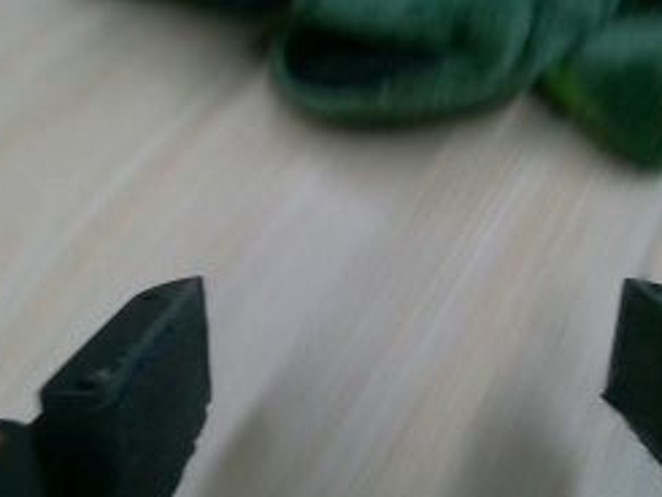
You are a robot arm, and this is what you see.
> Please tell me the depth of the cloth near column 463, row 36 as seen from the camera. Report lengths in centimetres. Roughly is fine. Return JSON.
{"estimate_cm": 15}
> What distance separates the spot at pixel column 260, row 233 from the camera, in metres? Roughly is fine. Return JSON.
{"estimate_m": 0.14}
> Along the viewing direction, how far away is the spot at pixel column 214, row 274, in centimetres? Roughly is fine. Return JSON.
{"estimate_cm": 14}
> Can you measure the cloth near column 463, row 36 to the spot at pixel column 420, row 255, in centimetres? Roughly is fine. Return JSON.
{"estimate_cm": 6}
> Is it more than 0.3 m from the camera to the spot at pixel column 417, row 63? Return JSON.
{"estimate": false}
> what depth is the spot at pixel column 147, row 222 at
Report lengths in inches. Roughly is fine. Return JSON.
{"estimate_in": 6}
